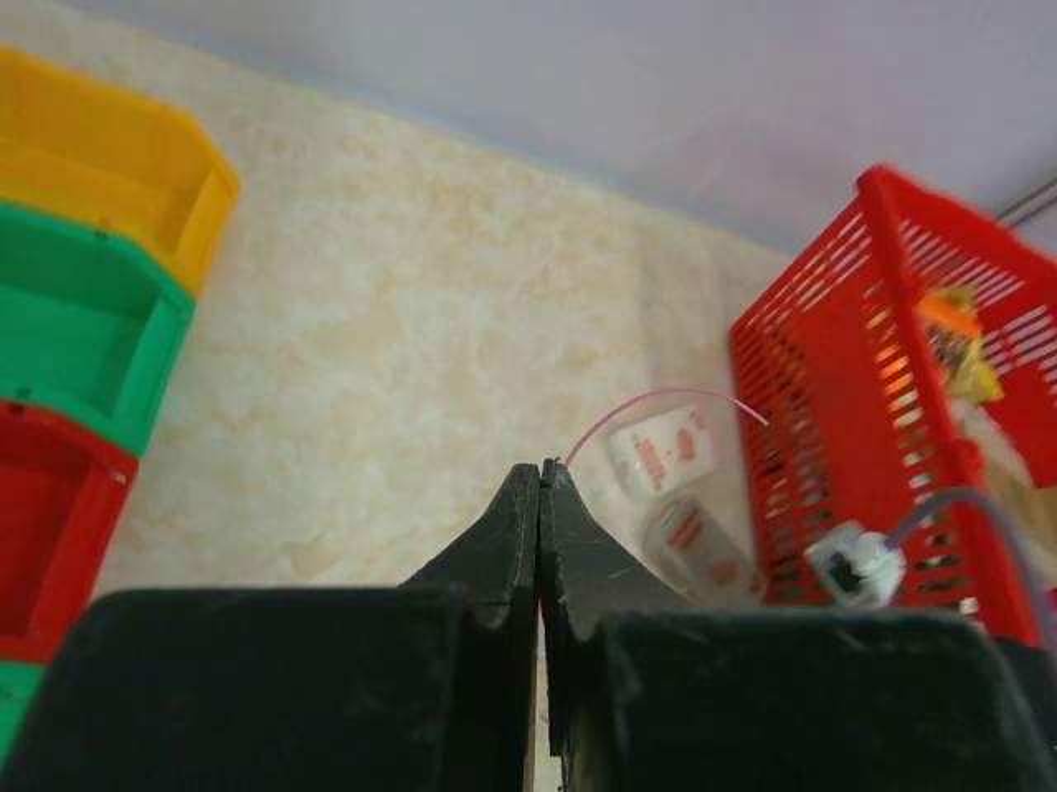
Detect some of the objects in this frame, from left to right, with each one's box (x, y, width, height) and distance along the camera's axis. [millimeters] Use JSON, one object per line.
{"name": "yellow plastic bin", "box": [0, 48, 239, 251], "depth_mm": 474}
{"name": "red plastic bin", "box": [0, 401, 137, 264], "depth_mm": 387}
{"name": "green plastic bin", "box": [0, 203, 193, 252], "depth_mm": 441}
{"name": "white small box", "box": [606, 404, 111, 96], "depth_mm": 591}
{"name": "white small box", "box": [642, 498, 124, 108], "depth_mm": 562}
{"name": "red plastic basket", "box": [730, 167, 327, 478], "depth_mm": 576}

